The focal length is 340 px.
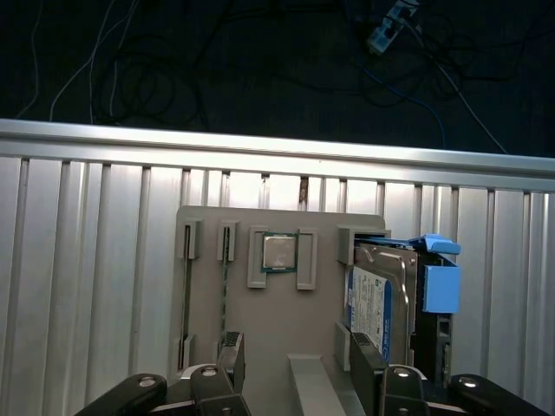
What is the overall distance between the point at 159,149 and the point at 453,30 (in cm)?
126.8

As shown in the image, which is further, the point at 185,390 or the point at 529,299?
the point at 529,299

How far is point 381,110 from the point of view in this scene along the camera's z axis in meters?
1.188

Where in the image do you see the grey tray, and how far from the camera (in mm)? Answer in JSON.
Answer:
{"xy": [261, 333], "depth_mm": 333}

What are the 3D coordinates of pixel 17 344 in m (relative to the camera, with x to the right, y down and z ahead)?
(-0.251, 0.128, 0.328)

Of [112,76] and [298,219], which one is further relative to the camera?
[112,76]

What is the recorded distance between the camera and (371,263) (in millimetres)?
266

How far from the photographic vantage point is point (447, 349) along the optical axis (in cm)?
19.5

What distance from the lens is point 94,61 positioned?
1.158 metres

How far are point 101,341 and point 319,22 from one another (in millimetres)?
1198

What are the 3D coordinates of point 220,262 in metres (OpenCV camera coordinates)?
(-0.055, 0.048, 0.333)

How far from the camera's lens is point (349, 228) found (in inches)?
12.13

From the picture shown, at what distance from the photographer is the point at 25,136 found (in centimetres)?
33.7

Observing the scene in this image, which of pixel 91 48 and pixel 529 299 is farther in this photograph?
pixel 91 48

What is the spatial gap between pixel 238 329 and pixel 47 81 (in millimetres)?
1241

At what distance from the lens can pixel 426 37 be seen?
1194 millimetres

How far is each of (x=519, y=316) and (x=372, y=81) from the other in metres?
1.009

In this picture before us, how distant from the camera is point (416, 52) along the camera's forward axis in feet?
3.913
